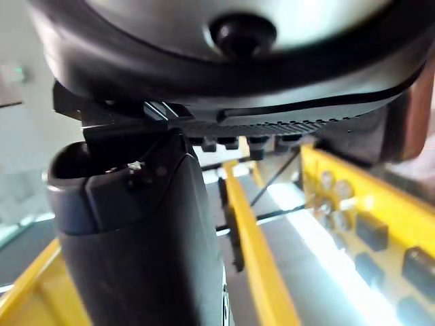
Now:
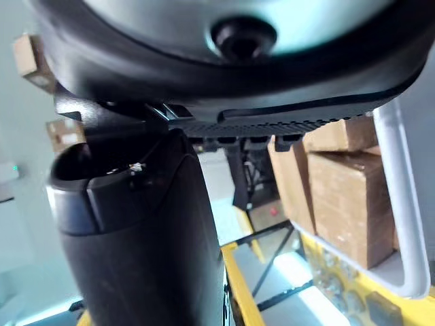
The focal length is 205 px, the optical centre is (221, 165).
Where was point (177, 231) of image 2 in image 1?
on the gripper
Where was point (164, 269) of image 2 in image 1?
on the gripper
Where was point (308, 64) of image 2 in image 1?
on the gripper
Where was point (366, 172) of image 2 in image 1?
out of view
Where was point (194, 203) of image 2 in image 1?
on the gripper
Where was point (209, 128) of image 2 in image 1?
on the gripper
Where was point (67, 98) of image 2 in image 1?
moved
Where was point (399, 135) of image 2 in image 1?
out of view
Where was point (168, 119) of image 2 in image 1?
on the gripper
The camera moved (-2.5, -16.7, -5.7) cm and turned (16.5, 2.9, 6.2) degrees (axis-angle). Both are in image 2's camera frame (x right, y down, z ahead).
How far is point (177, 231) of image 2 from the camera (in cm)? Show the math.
In image 1: it moves with the camera, so can't triangulate
Depth ≈ 6.1 cm
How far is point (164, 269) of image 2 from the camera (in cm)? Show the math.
In image 1: it moves with the camera, so can't triangulate
Depth ≈ 5.6 cm
